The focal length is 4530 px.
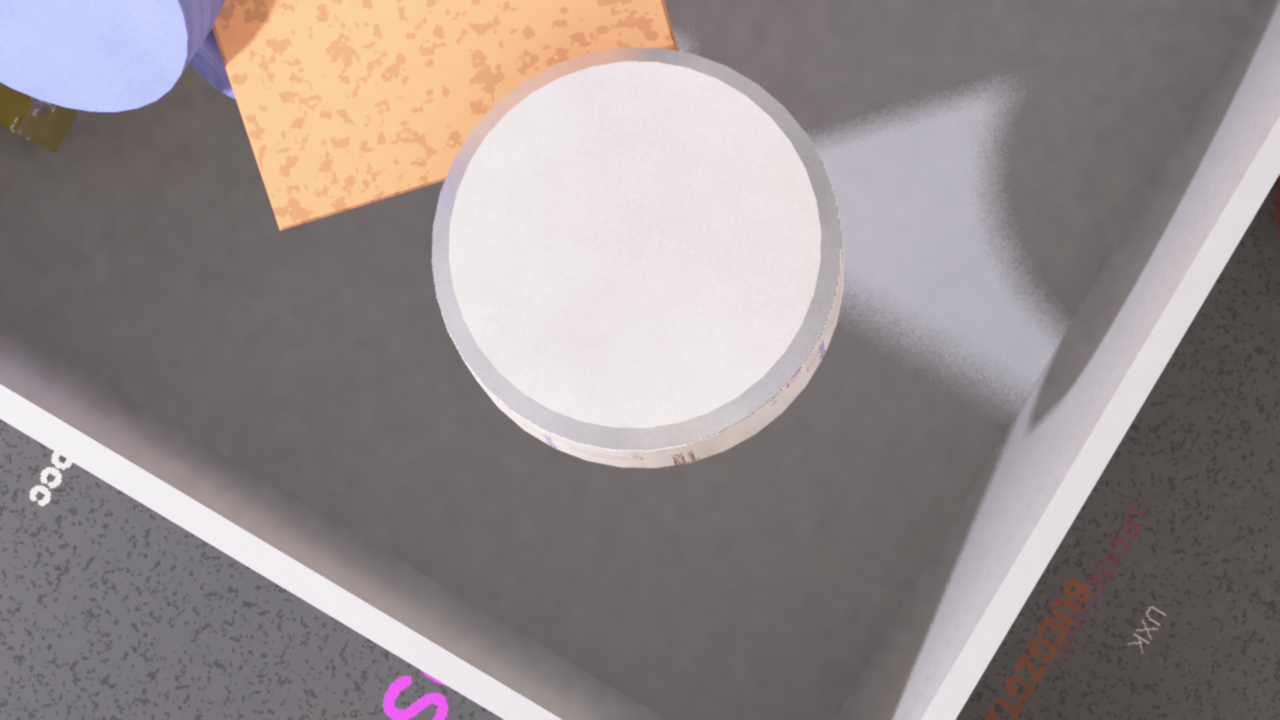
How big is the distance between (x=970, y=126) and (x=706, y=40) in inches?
2.70

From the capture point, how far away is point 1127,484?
1119 millimetres

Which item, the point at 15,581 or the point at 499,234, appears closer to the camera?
the point at 499,234

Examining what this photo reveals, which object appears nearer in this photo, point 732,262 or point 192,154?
point 732,262

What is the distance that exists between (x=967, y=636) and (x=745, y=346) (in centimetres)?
7.6

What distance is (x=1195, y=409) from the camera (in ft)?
3.671

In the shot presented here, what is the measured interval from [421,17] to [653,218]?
7.3cm

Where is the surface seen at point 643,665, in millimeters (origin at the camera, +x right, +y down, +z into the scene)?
(1, 75, 1115)

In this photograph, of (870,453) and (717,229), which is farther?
(870,453)

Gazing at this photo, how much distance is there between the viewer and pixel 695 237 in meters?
0.931

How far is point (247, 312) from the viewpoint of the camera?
111.6cm

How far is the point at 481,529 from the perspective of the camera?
1.115m

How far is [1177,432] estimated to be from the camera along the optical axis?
1.119m

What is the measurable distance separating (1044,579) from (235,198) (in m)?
0.221

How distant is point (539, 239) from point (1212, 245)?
0.139m

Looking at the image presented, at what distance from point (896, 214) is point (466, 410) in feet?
0.382

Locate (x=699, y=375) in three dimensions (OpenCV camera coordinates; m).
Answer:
(0.012, 0.003, 0.927)

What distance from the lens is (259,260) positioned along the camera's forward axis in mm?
1117

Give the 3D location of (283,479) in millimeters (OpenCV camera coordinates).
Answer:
(-88, 29, 1116)

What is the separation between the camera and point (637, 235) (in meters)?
0.932

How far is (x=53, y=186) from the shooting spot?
1.117 metres
